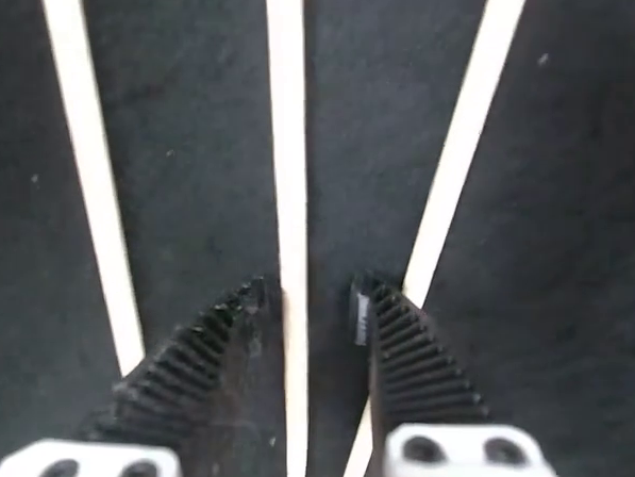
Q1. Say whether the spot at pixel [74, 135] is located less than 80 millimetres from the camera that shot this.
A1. no

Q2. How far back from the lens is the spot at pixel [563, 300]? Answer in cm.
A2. Depth: 12 centimetres.

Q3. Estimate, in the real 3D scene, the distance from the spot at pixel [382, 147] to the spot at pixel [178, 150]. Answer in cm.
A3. I'd say 4 centimetres.

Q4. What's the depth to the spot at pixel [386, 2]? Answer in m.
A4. Estimated at 0.09 metres.

